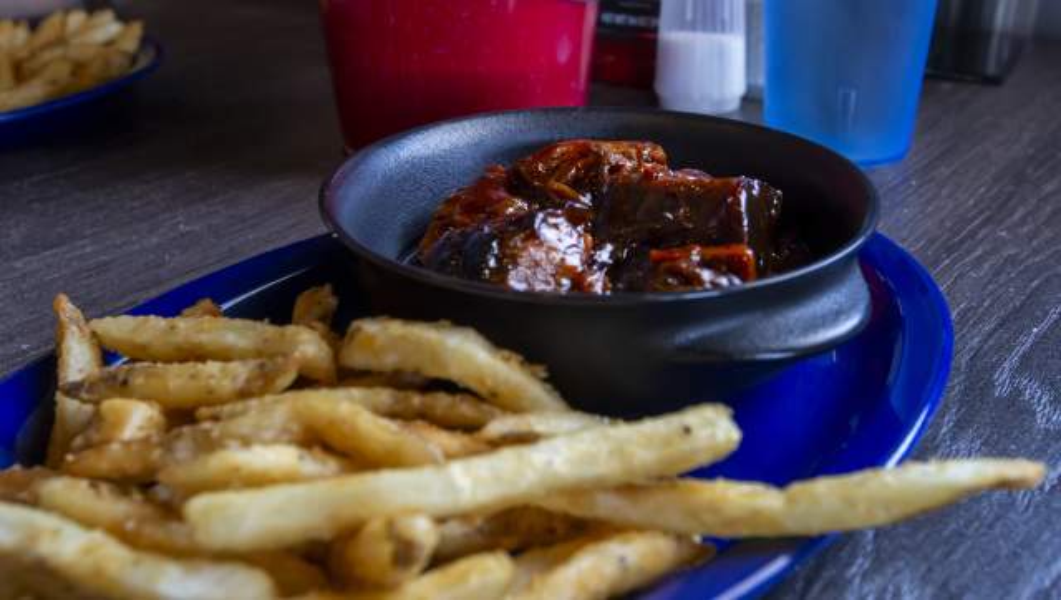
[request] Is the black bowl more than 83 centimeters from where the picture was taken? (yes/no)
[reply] no
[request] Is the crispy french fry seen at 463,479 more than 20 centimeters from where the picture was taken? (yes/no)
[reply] yes
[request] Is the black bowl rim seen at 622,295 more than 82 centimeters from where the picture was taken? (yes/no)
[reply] no
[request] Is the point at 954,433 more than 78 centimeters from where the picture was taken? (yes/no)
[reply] no
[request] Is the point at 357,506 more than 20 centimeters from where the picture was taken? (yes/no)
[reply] yes
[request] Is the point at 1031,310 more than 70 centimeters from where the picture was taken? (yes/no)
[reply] no
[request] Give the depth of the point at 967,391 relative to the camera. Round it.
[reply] about 45 centimeters
